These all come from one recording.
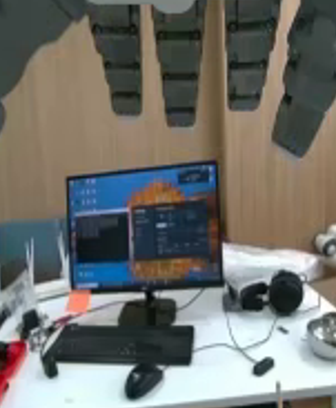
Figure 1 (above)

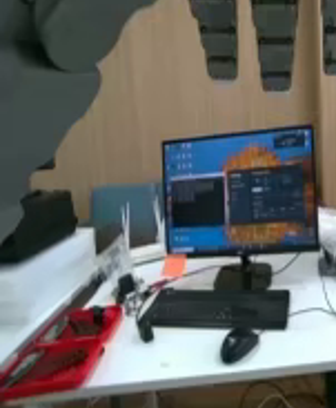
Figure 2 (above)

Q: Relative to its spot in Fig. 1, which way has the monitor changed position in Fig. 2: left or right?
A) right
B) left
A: A
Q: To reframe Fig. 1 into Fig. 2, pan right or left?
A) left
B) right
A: A
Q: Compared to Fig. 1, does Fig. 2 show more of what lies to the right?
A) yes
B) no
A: B
